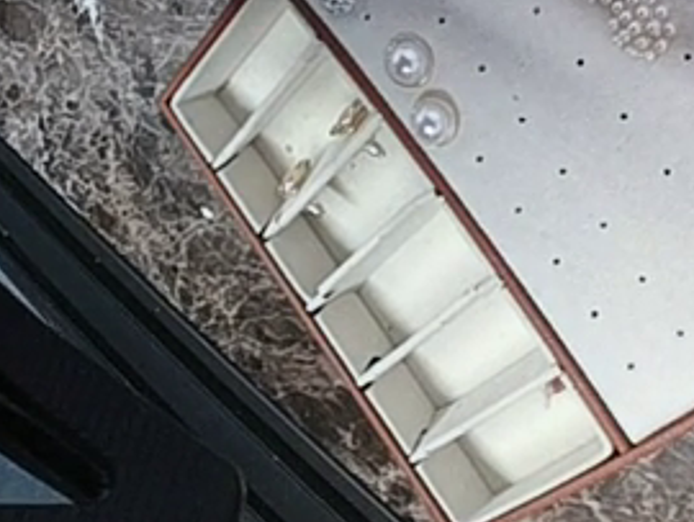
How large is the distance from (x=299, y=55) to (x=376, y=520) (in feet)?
0.492

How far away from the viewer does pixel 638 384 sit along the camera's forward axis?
190 millimetres

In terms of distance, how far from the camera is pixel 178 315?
0.309 metres

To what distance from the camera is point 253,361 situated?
29.2cm

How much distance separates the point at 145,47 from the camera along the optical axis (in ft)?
0.931

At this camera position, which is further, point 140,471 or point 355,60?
point 355,60

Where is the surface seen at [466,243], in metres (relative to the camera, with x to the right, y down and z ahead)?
(0.030, -0.004, 0.220)

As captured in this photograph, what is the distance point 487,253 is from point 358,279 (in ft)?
0.164

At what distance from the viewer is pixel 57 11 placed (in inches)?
11.99

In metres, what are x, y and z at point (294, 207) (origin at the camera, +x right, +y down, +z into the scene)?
(-0.014, -0.015, 0.239)

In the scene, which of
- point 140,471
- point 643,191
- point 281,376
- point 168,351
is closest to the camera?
point 140,471

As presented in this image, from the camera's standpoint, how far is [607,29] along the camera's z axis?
0.567 ft

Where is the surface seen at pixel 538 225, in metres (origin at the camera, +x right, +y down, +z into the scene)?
(0.043, -0.007, 0.195)

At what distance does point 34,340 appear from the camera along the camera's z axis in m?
0.109

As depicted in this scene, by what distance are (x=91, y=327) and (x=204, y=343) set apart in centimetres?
6.4

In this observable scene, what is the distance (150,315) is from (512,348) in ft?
0.477

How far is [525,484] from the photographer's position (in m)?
0.222

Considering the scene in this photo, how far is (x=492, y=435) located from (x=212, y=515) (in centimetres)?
14.6

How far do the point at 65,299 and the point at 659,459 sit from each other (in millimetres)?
239

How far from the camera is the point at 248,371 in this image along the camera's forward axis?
296 mm

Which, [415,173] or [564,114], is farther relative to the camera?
[415,173]

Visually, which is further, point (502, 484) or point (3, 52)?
point (3, 52)

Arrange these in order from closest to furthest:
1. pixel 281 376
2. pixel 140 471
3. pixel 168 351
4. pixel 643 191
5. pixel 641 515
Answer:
1. pixel 140 471
2. pixel 643 191
3. pixel 641 515
4. pixel 281 376
5. pixel 168 351
